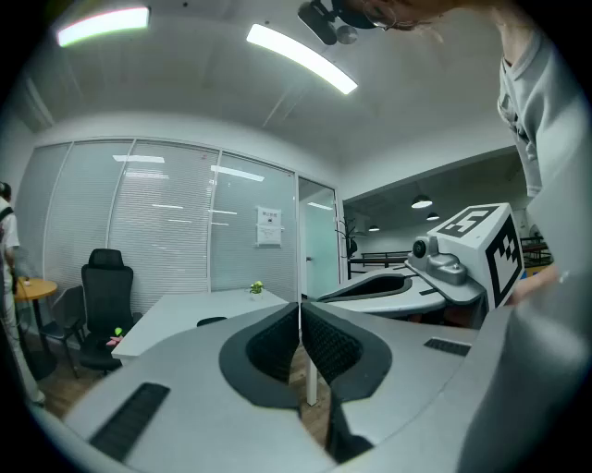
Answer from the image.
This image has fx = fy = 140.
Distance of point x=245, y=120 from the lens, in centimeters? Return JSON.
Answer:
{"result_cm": 162.5}
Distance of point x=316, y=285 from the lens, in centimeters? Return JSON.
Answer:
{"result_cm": 213.8}
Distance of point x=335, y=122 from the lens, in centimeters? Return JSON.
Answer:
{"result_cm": 218.0}
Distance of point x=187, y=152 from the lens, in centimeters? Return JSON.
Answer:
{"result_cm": 118.4}
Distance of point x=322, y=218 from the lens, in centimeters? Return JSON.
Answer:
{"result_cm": 231.8}
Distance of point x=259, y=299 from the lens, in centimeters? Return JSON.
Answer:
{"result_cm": 106.1}
